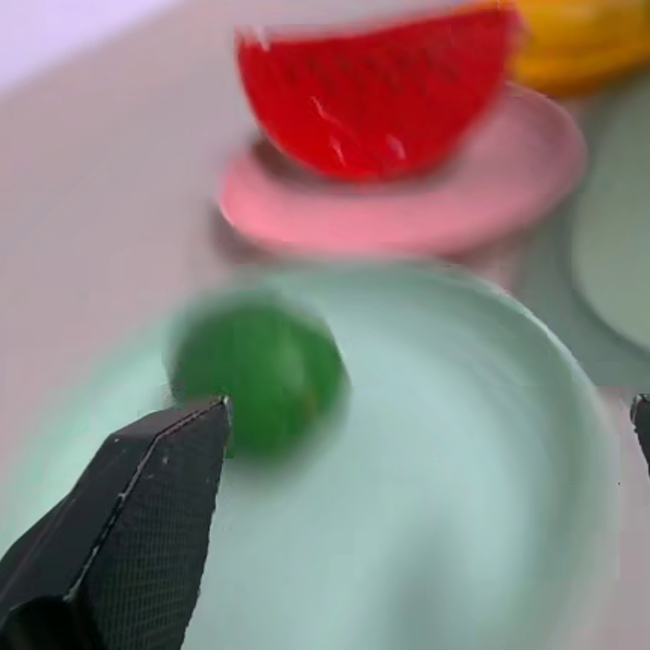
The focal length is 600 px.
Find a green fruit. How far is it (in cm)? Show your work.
Pixel: (255, 350)
Opposite edges: (201, 316), (316, 422)
Size in pixels = sqrt((316 - 201)^2 + (422 - 316)^2) = 156 px
Physical size ≈ 5.1 cm
Distance from the camera = focal length * physical size / size in pixels = 600 * 5.1 / 156 = 19.6 cm
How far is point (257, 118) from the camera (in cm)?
33.2
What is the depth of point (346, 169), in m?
0.326
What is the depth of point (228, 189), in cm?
31.7
